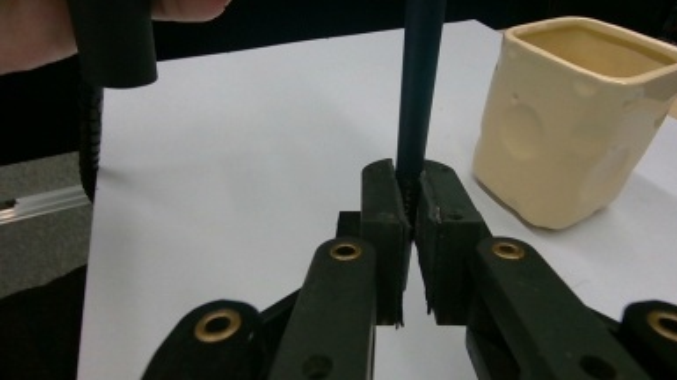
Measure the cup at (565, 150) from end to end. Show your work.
Physical span ≈ 13.4 cm
Opposite edges: (540, 225), (608, 23)
Apparent span = sqrt((608 - 540)^2 + (225 - 23)^2) = 213 px
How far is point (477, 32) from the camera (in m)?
0.549
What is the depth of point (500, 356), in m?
0.065
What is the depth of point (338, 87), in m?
0.399
